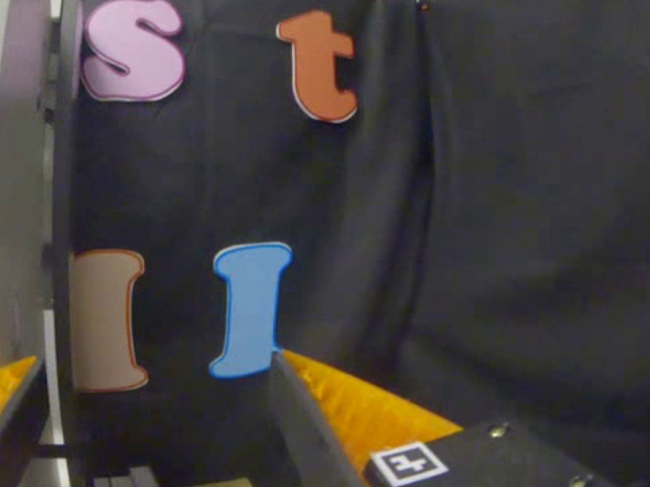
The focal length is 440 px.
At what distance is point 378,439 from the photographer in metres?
0.107

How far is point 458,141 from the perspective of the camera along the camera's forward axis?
969 mm

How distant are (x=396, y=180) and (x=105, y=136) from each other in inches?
23.69

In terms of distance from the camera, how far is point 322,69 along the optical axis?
82.2cm

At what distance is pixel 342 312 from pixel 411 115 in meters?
0.515

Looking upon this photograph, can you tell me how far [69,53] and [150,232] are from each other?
415 millimetres

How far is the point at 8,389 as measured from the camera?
0.343ft

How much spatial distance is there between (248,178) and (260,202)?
0.182ft

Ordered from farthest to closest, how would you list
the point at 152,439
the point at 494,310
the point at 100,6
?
the point at 494,310, the point at 152,439, the point at 100,6

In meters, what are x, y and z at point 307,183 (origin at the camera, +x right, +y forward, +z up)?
(-0.032, 0.835, 0.130)

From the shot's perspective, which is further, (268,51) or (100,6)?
(268,51)

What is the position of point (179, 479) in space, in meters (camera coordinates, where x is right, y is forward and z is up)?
(-0.248, 0.787, -0.598)

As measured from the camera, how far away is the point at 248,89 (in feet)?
2.450

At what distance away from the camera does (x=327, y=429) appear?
10.8cm

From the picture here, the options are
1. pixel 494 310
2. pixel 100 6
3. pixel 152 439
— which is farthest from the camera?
pixel 494 310

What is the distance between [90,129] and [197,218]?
0.833 ft

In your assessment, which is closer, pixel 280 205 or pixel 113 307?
pixel 113 307

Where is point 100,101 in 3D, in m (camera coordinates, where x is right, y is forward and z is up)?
(-0.364, 0.609, 0.269)

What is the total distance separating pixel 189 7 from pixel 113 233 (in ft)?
1.667

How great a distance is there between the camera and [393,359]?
3.371 feet

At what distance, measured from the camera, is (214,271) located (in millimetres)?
751

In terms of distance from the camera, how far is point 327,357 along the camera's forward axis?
90.7 centimetres

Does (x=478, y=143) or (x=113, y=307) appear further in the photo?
(x=478, y=143)
